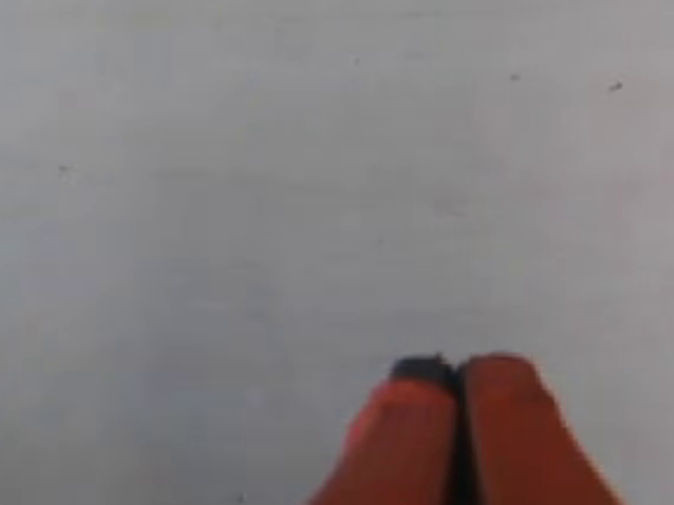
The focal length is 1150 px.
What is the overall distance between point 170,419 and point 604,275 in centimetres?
9.9

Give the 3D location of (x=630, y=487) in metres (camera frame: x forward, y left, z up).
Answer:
(0.243, -0.061, -0.049)

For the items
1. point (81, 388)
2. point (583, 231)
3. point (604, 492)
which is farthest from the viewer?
point (81, 388)

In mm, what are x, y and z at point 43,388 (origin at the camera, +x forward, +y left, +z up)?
(269, 64, -29)

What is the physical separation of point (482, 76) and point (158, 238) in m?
0.08

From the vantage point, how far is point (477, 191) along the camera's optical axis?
0.25m

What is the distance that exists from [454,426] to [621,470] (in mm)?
154

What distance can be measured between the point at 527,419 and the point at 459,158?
15.0 centimetres

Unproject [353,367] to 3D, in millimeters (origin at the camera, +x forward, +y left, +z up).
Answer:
(254, -4, -25)

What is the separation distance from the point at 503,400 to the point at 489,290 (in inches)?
5.64

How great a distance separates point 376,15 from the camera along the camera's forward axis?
24.8 cm

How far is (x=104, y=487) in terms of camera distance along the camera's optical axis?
0.878 feet

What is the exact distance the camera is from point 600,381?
0.797ft

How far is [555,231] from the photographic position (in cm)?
24.3

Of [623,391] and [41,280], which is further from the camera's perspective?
[41,280]

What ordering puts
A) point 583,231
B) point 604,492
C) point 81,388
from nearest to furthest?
point 604,492
point 583,231
point 81,388

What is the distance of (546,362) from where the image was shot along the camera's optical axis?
0.24 m

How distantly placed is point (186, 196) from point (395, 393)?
15.9cm

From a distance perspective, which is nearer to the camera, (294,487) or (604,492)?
(604,492)

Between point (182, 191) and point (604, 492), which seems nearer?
point (604, 492)

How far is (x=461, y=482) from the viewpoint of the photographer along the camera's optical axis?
100mm

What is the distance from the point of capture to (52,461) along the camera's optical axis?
27.0cm

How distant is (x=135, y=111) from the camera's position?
0.855 ft
